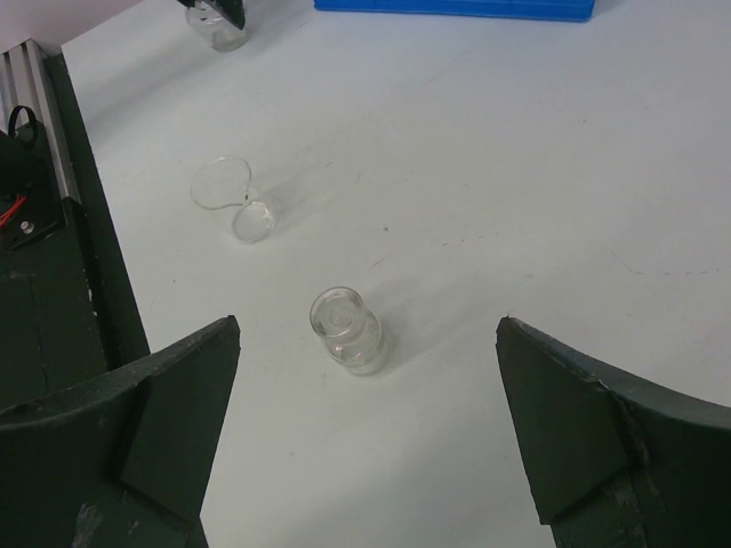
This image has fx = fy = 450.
How far ahead of the fingertips, along the gripper's axis, is the vial located at <348, 330>? Give it in centimetres. -> 7.6cm
lateral offset of the vial located at <348, 330> from the gripper fingers? Give it in centimetres. -> left 1.3cm
